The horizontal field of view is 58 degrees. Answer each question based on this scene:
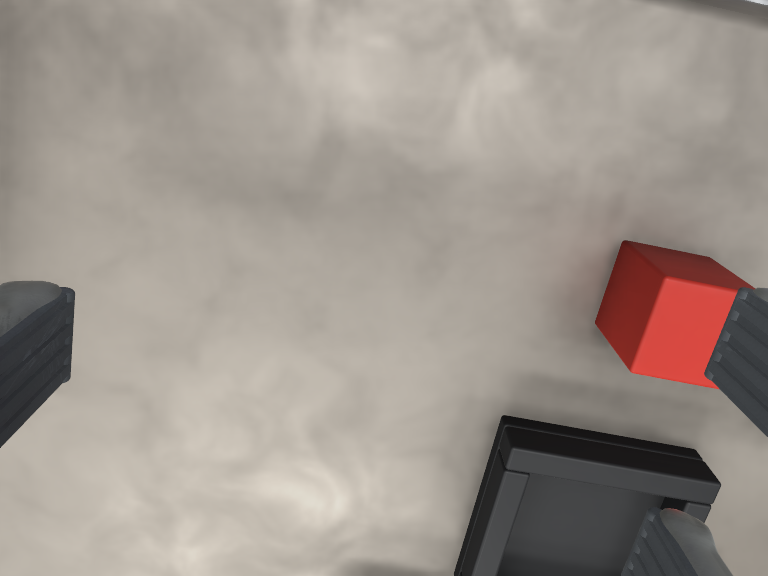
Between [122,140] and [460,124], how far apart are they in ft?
0.555

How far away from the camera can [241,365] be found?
1.280 ft

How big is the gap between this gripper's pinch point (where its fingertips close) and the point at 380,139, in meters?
0.223

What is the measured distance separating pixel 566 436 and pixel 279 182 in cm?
21.3

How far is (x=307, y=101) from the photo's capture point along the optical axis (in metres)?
0.340

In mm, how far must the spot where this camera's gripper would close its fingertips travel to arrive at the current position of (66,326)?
64

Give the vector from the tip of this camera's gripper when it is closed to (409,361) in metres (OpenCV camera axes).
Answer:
(0.014, 0.020, 0.244)

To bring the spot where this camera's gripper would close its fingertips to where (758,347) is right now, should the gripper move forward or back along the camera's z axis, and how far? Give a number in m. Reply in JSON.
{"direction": "back", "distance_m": 0.018}

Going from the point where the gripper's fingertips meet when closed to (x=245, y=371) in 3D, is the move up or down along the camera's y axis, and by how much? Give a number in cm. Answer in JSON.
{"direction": "down", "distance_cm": 2.6}

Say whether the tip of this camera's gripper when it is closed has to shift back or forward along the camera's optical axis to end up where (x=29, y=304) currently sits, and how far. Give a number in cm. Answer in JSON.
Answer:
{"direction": "back", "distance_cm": 2.1}

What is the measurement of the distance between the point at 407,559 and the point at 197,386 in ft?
0.570

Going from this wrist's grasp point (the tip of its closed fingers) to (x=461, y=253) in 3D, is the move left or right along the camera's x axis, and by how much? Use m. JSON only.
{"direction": "right", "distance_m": 0.041}

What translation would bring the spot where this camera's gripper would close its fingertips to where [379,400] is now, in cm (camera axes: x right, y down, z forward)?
(-0.3, 4.4, 25.3)

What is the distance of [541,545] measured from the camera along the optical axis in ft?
1.379

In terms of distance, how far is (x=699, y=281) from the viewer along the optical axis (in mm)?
313

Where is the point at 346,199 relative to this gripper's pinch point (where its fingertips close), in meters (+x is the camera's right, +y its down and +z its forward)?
(-0.019, -0.067, 0.212)

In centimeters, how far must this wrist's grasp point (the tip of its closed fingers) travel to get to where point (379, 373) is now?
24.8

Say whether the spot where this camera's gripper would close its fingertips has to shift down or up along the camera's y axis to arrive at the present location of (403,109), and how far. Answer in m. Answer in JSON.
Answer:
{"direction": "up", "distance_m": 0.109}

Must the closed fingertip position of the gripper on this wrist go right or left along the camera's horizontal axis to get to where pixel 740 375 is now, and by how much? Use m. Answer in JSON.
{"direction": "right", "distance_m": 0.068}

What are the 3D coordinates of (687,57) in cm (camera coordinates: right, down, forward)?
(14.7, -11.1, 33.4)
